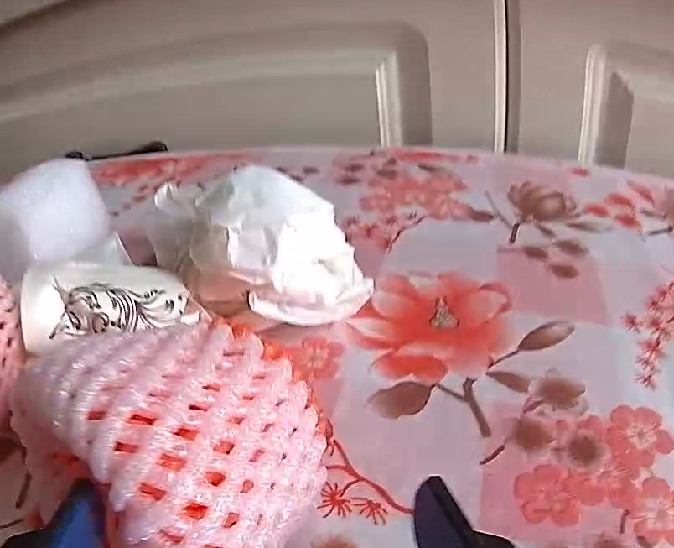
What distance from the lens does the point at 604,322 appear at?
21.9cm

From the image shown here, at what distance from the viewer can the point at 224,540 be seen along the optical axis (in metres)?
0.106

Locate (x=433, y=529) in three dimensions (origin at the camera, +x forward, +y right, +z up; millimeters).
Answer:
(98, 22, -52)

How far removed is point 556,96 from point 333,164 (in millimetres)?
185

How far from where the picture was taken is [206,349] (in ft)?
0.405

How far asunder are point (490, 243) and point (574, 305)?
2.45 inches

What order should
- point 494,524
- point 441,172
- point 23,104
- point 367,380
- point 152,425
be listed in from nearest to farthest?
point 152,425, point 494,524, point 367,380, point 441,172, point 23,104

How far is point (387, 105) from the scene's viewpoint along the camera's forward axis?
1.327 ft

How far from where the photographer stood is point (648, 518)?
5.46 inches

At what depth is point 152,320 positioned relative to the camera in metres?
0.176

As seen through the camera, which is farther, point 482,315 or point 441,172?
point 441,172

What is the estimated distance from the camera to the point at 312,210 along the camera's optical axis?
195 millimetres

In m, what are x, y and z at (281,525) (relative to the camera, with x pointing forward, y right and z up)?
(0.122, -0.013, -0.065)

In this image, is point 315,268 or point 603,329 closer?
point 315,268

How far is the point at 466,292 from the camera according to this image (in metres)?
0.242

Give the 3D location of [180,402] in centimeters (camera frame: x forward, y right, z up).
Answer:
(10.7, -3.4, -2.8)

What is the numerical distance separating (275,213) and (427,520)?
0.119 m

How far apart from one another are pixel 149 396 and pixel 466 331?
0.150 meters

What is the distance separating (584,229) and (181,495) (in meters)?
0.271

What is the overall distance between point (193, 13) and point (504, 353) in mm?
356

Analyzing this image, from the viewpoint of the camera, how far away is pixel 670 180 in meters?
0.344

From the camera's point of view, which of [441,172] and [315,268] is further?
[441,172]

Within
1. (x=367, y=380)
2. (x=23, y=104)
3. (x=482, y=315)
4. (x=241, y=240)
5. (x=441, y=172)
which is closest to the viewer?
(x=241, y=240)
